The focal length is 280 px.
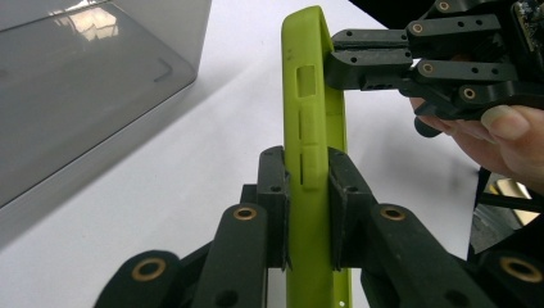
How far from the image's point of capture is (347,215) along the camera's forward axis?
7.5 cm

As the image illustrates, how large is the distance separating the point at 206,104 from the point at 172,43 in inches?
2.49

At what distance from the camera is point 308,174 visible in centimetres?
9.2

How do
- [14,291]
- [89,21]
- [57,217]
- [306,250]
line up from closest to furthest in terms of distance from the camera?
[306,250]
[14,291]
[57,217]
[89,21]

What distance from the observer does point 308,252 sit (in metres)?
0.09

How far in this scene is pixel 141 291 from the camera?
5.1 cm

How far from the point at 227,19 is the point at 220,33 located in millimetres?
28

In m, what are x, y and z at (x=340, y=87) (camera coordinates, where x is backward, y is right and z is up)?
(-0.151, 0.037, 0.036)

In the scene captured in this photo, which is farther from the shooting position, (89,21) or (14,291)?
(89,21)

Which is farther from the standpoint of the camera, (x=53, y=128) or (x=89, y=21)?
(x=89, y=21)

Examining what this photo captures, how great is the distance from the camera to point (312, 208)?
8.7cm

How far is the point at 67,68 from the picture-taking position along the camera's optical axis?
205 millimetres

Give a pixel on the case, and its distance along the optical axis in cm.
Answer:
(313,160), 9.3 cm

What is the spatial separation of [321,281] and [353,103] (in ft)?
0.81

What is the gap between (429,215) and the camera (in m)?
0.26

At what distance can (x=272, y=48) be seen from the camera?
30.4cm

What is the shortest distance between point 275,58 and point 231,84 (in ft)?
0.23

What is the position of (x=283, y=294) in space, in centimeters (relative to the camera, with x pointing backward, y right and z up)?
(-17.6, 0.7, -8.9)
